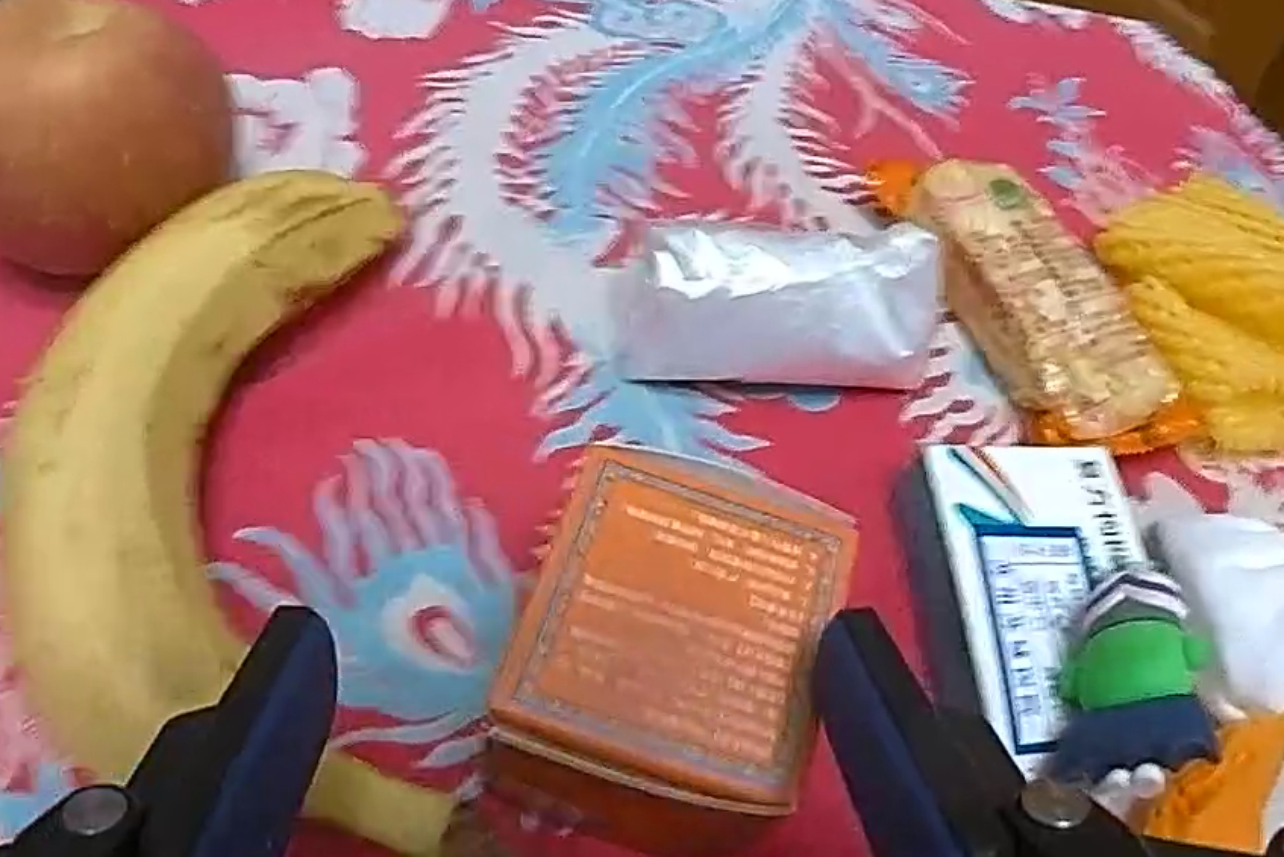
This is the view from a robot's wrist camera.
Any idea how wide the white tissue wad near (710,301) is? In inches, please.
1.3 inches.
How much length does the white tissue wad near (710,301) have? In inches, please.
2.9 inches.
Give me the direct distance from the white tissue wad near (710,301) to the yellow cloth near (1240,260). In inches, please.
6.5 inches.
